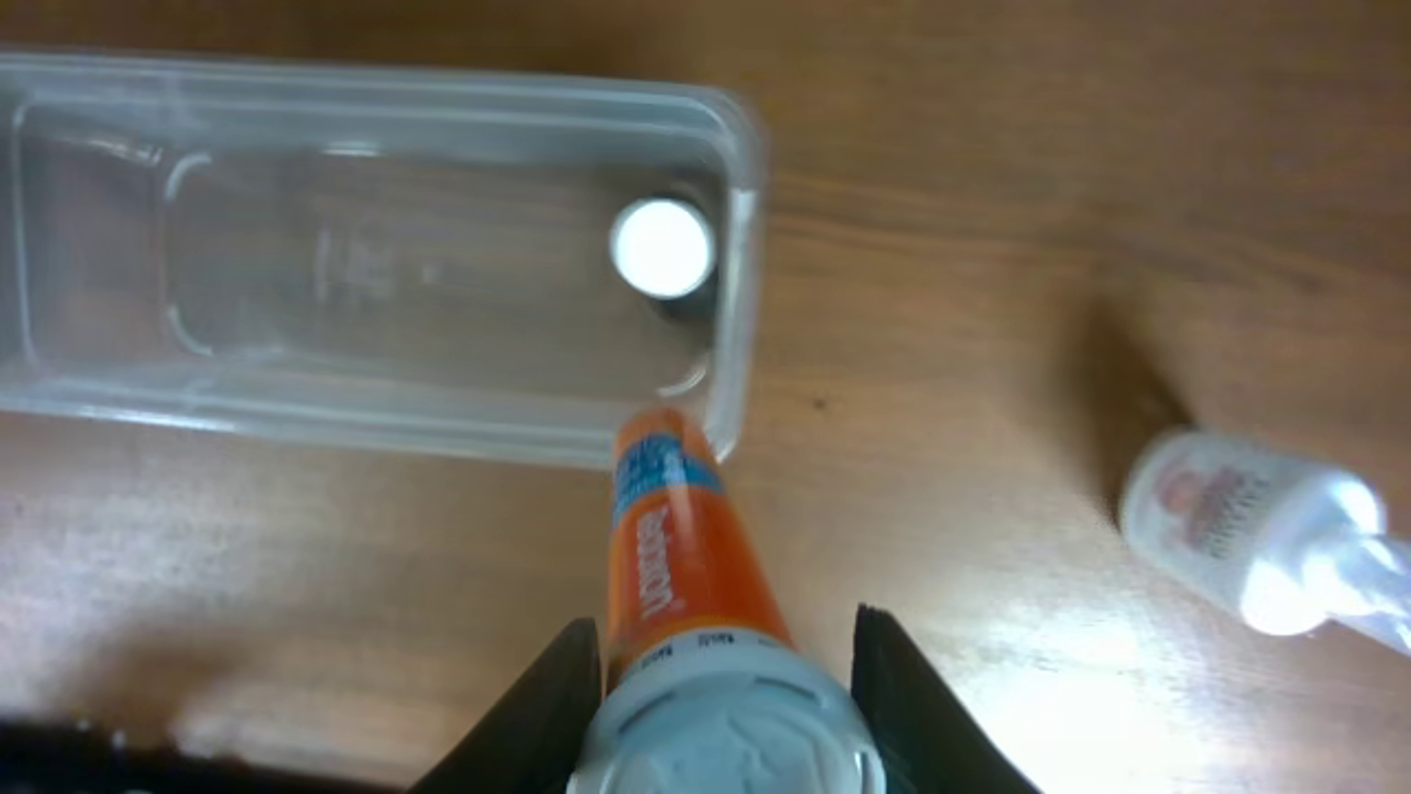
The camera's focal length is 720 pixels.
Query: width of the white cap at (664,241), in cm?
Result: About 3.3cm.
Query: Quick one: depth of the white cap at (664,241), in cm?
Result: About 23.0cm.
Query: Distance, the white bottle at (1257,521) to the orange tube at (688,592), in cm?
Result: About 26.4cm.
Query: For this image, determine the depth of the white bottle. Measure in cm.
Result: About 25.8cm.
